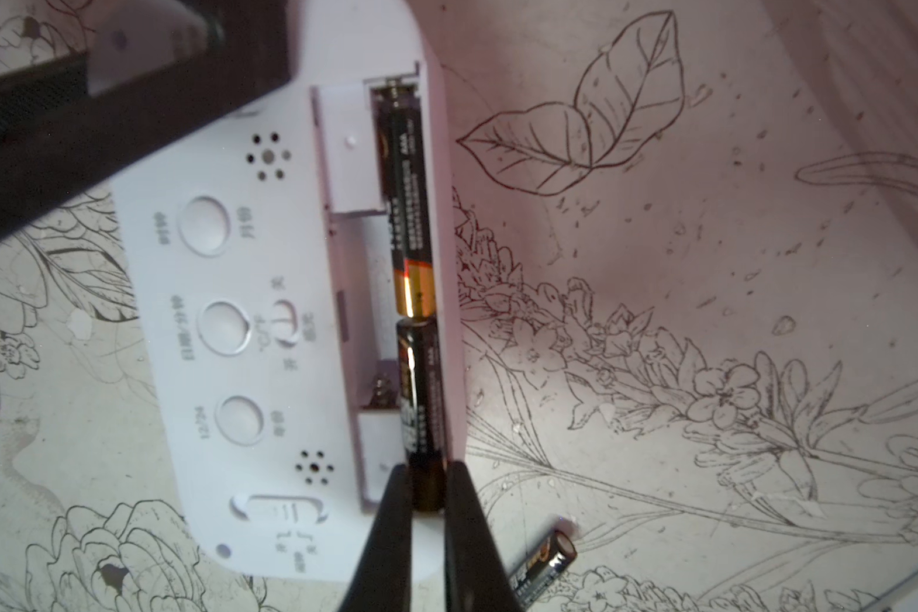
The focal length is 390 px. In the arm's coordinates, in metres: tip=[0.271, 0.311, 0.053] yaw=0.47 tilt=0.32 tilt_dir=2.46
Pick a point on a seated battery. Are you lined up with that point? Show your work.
Seated battery: at (409, 193)
Going straight down, the gripper lands at: (447, 391)
Offset right in the picture ≈ -0.005 m
Offset up in the picture ≈ 0.065 m
Picture right, in the arm's axes = (cos(yaw), sin(yaw)) = (cos(0.47), sin(0.47)) = (0.892, 0.453)
Picture up, in the arm's axes = (-sin(yaw), cos(yaw)) = (-0.453, 0.892)
Move = offset right * picture right + offset up * picture up = -0.005 * (0.892, 0.453) + 0.065 * (-0.453, 0.892) = (-0.034, 0.056) m
New position = tip + move = (0.271, 0.311) + (-0.034, 0.056) = (0.237, 0.367) m
Length of the move = sqrt((-0.034)^2 + 0.056^2) = 0.066 m
Lined up (within 0.02 m)? 0.066 >= 0.02, so no
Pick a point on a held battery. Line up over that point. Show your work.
Held battery: at (422, 404)
Going straight down, the gripper lands at: (447, 391)
Offset right in the picture ≈ -0.002 m
Offset up in the picture ≈ 0.019 m, after correcting for the viewing angle (in raw pixels, the point is below the landing spot)
Picture right, in the arm's axes = (cos(yaw), sin(yaw)) = (cos(0.47), sin(0.47)) = (0.892, 0.453)
Picture up, in the arm's axes = (-sin(yaw), cos(yaw)) = (-0.453, 0.892)
Move = offset right * picture right + offset up * picture up = -0.002 * (0.892, 0.453) + 0.019 * (-0.453, 0.892) = (-0.010, 0.016) m
New position = tip + move = (0.271, 0.311) + (-0.010, 0.016) = (0.261, 0.327) m
Length of the move = sqrt((-0.010)^2 + 0.016^2) = 0.019 m
Lined up before moving (within 0.02 m)? 0.019 < 0.02, so yes
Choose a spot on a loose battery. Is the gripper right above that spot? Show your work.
Loose battery: at (541, 564)
Going straight down, the gripper lands at: (447, 391)
Offset right in the picture ≈ 0.035 m
Offset up in the picture ≈ -0.057 m
Picture right, in the arm's axes = (cos(yaw), sin(yaw)) = (cos(0.47), sin(0.47)) = (0.892, 0.453)
Picture up, in the arm's axes = (-sin(yaw), cos(yaw)) = (-0.453, 0.892)
Move = offset right * picture right + offset up * picture up = 0.035 * (0.892, 0.453) + (-0.057) * (-0.453, 0.892) = (0.057, -0.035) m
New position = tip + move = (0.271, 0.311) + (0.057, -0.035) = (0.328, 0.276) m
Length of the move = sqrt(0.057^2 + (-0.035)^2) = 0.067 m
Lined up (within 0.02 m)? 0.067 >= 0.02, so no
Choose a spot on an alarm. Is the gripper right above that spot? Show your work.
Alarm: at (240, 283)
Going straight down, the gripper lands at: (447, 391)
Offset right in the picture ≈ -0.043 m
Offset up in the picture ≈ 0.045 m
Picture right, in the arm's axes = (cos(yaw), sin(yaw)) = (cos(0.47), sin(0.47)) = (0.892, 0.453)
Picture up, in the arm's axes = (-sin(yaw), cos(yaw)) = (-0.453, 0.892)
Move = offset right * picture right + offset up * picture up = -0.043 * (0.892, 0.453) + 0.045 * (-0.453, 0.892) = (-0.059, 0.021) m
New position = tip + move = (0.271, 0.311) + (-0.059, 0.021) = (0.212, 0.332) m
Length of the move = sqrt((-0.059)^2 + 0.021^2) = 0.063 m
Lined up (within 0.02 m)? 0.063 >= 0.02, so no
